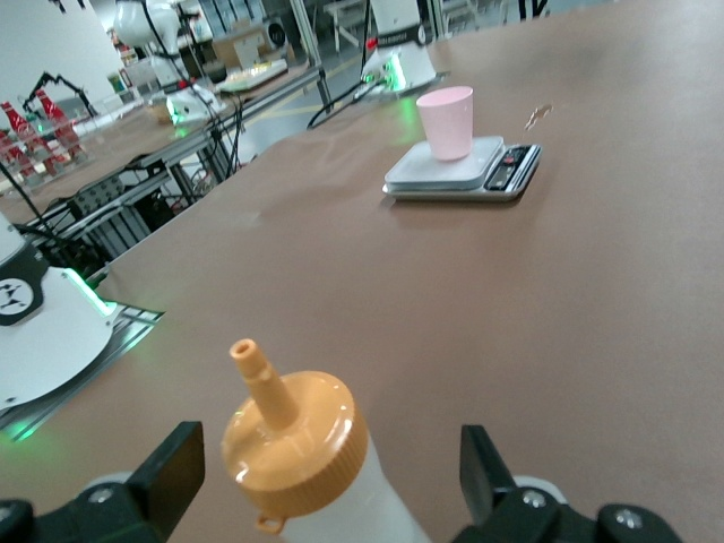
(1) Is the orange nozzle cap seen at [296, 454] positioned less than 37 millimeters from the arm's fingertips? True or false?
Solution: True
